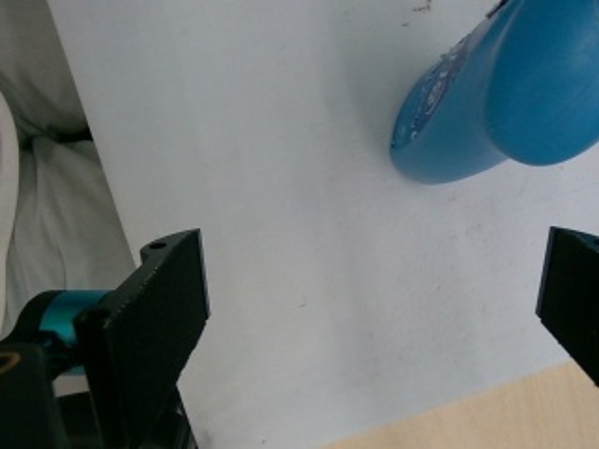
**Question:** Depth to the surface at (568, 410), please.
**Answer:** Roughly 29.1 centimetres from the viewpoint.

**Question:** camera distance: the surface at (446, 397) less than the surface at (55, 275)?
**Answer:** Yes.

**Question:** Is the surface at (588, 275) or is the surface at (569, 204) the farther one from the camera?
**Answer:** I think the surface at (569, 204).

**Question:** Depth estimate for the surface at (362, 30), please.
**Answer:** Roughly 27.6 centimetres from the viewpoint.

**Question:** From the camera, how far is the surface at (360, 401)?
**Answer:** Around 28.5 centimetres.

